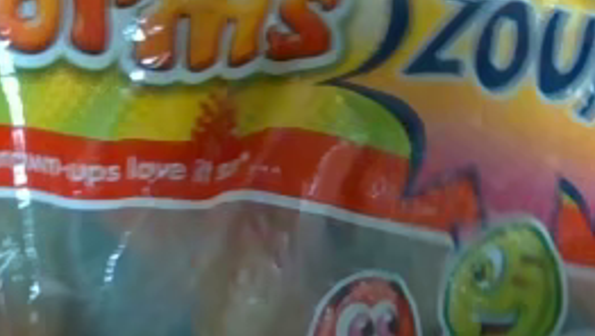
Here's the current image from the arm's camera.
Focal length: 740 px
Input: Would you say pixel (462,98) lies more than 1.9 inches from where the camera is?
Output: Yes.
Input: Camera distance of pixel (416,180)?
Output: 4.1 inches.
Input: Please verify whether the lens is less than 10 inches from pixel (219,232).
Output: Yes.
